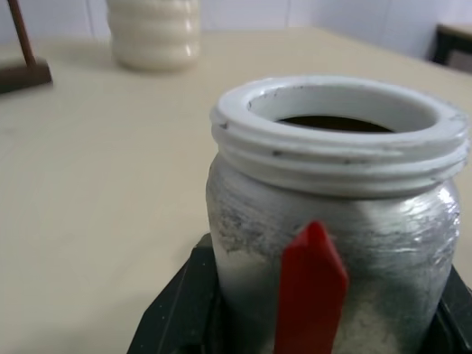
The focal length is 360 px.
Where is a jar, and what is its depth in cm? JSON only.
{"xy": [154, 30], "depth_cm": 39.1}
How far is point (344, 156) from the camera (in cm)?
5.1
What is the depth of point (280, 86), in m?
0.070
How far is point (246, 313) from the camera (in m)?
0.063
